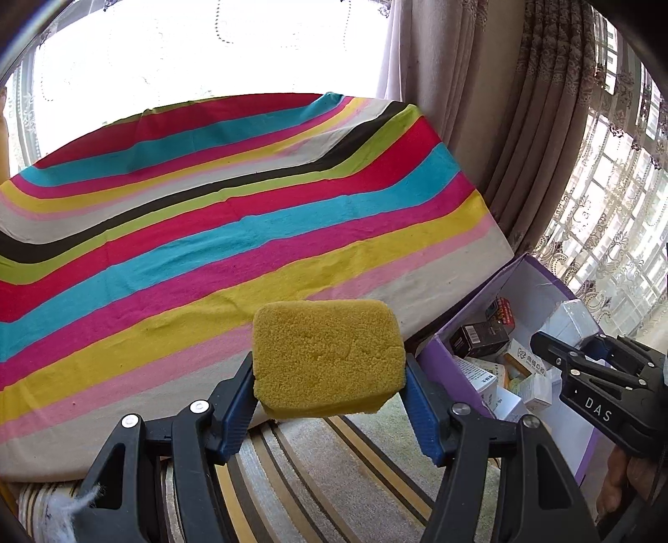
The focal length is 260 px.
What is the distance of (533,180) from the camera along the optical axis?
2.112 ft

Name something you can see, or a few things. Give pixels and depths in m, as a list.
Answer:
- striped cloth [209,234]: 0.277 m
- curtains [522,146]: 0.624 m
- striped carpet [334,480]: 0.109 m
- yellow sponge [328,359]: 0.097 m

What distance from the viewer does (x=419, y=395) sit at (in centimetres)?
8.2

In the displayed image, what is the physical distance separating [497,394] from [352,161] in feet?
1.475

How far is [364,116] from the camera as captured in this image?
0.463 meters

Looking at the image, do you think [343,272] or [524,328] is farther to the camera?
[524,328]

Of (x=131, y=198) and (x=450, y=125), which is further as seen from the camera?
(x=450, y=125)

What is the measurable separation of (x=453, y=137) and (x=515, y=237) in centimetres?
48.1

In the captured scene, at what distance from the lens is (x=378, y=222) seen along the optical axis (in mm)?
333

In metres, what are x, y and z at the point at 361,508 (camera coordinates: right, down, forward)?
(0.016, 0.109, 0.092)

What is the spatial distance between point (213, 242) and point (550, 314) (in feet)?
1.731

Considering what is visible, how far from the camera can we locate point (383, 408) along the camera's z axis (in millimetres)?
162

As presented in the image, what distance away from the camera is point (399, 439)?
13.3cm

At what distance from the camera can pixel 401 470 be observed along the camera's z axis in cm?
11.1

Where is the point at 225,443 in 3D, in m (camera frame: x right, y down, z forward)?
(-0.031, 0.046, 0.062)

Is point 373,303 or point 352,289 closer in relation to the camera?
point 373,303

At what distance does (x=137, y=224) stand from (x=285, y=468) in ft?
1.170

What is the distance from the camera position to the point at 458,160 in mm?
685
